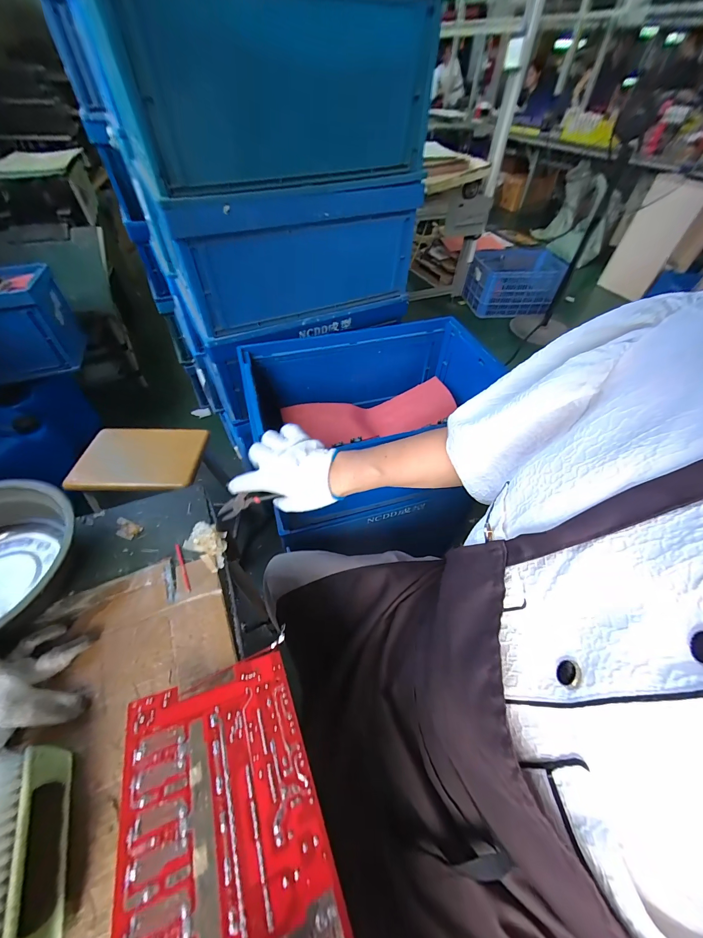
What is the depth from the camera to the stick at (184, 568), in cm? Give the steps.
Opposite edges: (176, 544), (189, 592)
True span across the view: about 5.9 cm
Span in the image = sqrt((189 - 176)^2 + (592 - 544)^2) = 50 px
Focal length: about 330 px
Depth = focal length * true span / span in the image = 330 * 5.9 / 50 = 38.9 cm
